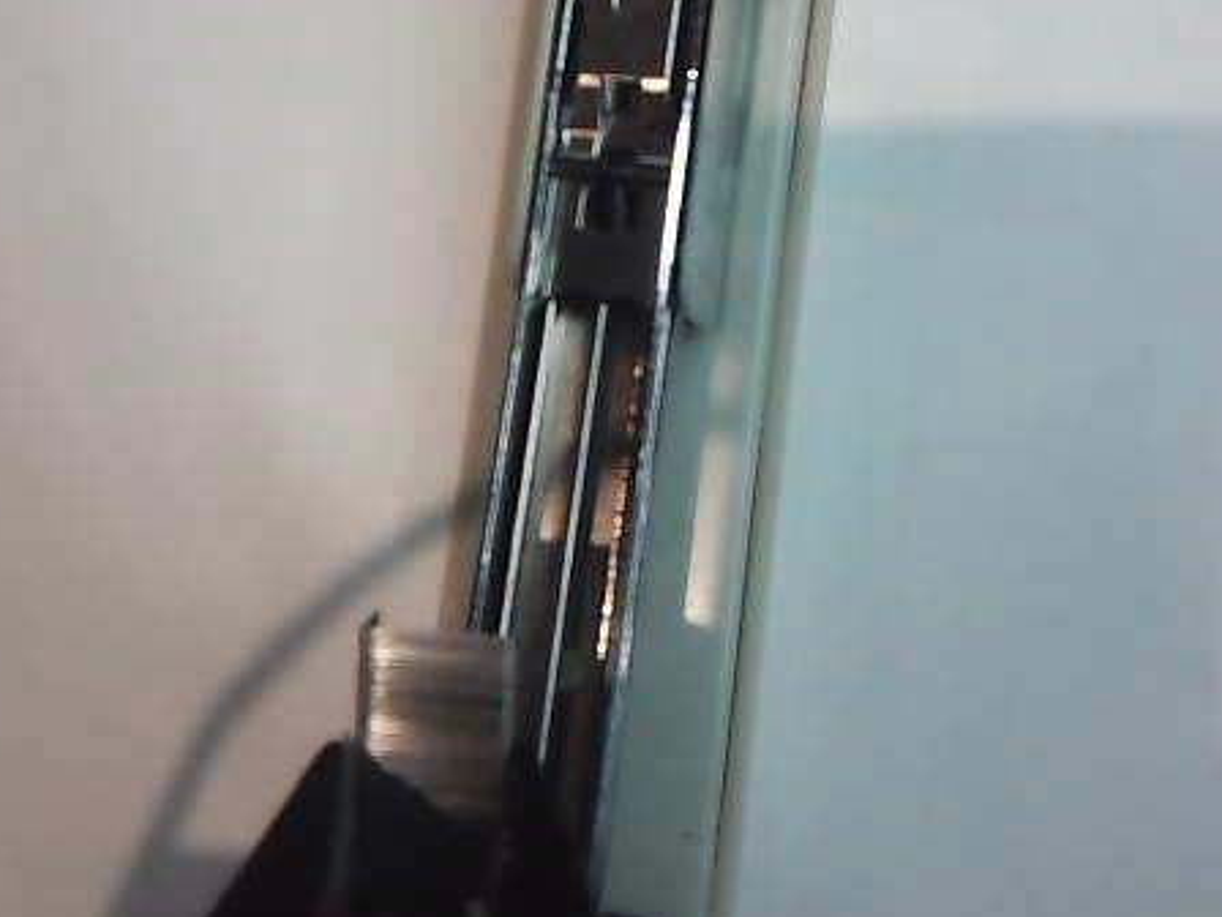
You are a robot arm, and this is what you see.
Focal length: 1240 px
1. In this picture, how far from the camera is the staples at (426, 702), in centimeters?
10.0 cm.
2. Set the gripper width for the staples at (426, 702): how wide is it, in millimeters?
12 mm.
